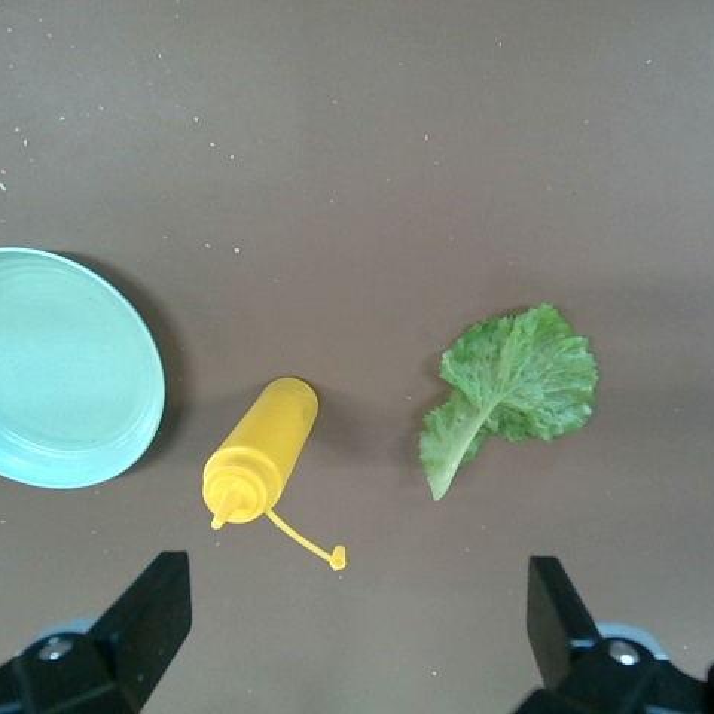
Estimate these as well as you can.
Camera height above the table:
17.3in
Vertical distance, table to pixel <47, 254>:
0.9in
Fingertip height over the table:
11.9in
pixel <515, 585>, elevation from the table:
0.0in
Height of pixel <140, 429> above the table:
0.6in
